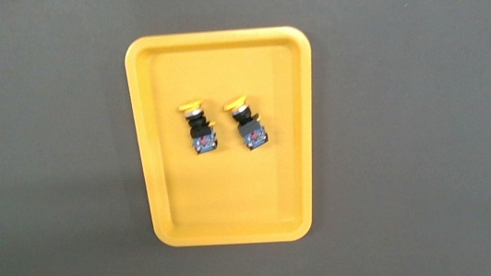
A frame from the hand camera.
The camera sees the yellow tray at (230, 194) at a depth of 0.609 m.
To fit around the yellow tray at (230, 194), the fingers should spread 0.264 m.
